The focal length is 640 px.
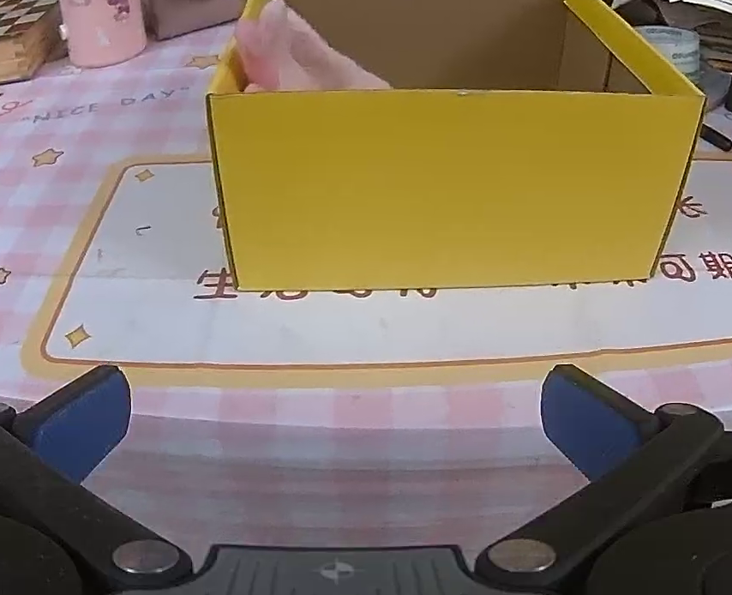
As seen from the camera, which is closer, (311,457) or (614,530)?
(614,530)

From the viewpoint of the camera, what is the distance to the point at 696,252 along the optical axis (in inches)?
14.73

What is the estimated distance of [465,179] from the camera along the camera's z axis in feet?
0.984

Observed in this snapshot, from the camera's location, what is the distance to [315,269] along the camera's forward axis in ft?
1.108

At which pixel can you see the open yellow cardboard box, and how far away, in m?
(453,183), 0.301 m

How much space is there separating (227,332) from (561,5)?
1.134 ft

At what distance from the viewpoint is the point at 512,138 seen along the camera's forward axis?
0.933 ft

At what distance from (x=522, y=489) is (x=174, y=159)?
327 mm

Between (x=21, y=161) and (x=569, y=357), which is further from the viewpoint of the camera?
(x=21, y=161)

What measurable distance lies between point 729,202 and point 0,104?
646 millimetres

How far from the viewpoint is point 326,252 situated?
12.99 inches

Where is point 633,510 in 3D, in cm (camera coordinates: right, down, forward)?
(3.1, 2.5, 6.7)

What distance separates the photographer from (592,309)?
0.339 metres

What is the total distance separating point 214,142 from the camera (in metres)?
0.281

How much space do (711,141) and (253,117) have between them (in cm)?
40.2

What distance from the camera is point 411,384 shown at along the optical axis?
11.94 inches

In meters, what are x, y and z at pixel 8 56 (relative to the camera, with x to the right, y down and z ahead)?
(-0.364, -0.237, 0.543)

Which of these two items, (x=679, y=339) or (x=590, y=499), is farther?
(x=679, y=339)
